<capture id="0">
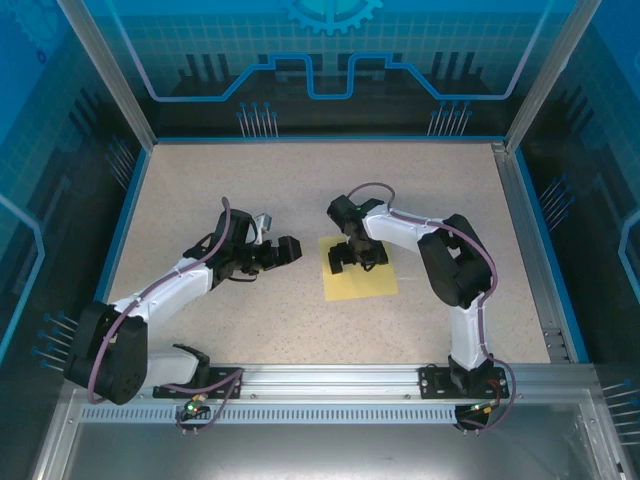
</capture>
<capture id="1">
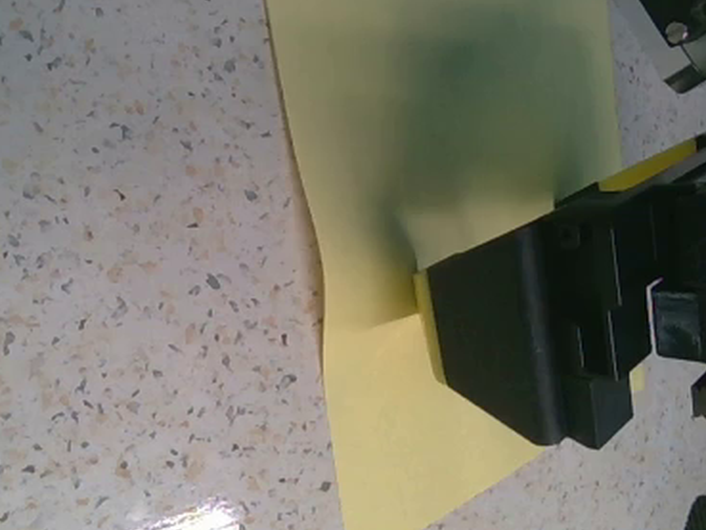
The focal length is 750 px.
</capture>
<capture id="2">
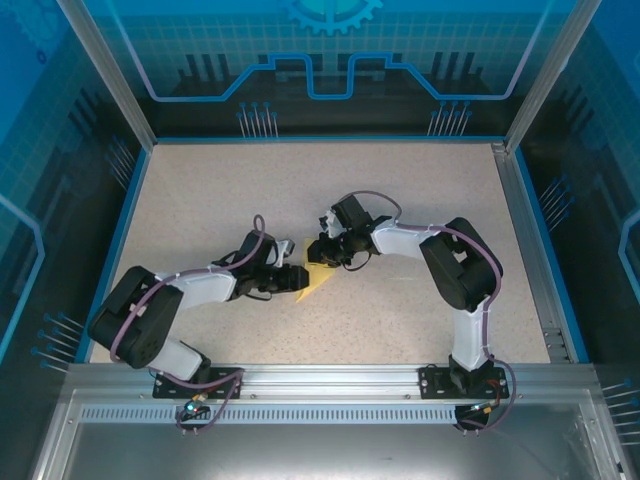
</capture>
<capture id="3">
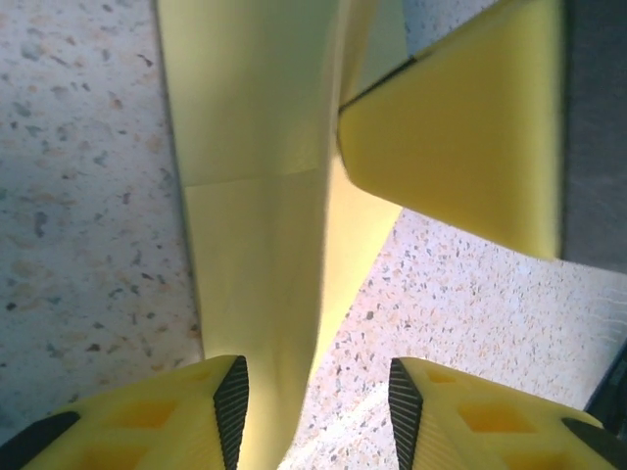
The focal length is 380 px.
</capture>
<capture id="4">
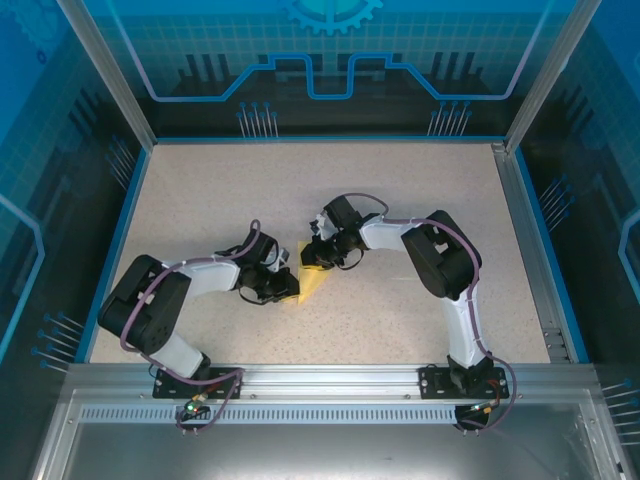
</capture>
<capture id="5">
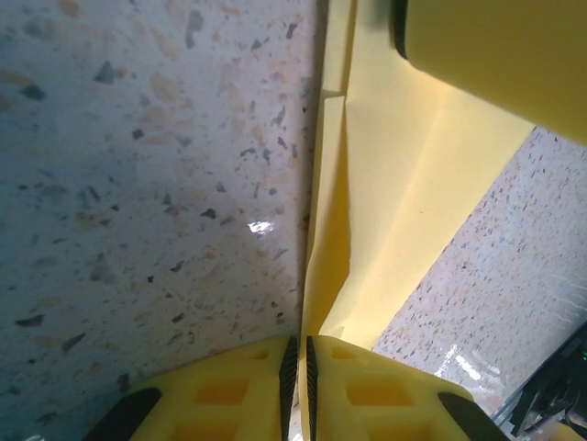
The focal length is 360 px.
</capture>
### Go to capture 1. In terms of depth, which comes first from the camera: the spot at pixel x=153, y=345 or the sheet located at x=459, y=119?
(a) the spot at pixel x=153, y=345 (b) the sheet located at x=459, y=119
a

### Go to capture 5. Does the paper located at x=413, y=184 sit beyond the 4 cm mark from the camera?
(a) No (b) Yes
b

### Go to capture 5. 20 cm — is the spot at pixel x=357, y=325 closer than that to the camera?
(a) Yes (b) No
a

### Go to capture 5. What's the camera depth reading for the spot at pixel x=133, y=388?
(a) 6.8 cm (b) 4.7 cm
a

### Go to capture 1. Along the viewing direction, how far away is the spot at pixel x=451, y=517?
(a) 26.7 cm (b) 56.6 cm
a

